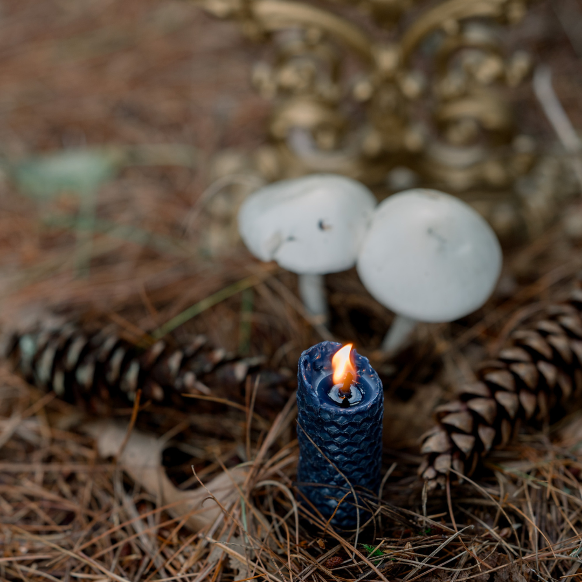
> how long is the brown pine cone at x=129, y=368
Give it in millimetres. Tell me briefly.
around 128 millimeters
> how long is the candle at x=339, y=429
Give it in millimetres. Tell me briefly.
around 67 millimeters
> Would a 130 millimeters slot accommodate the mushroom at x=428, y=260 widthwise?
Yes
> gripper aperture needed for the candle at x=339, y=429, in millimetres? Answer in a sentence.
I'd say 30 millimeters.
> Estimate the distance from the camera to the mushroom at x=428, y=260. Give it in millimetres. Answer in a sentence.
The depth is 346 millimeters.
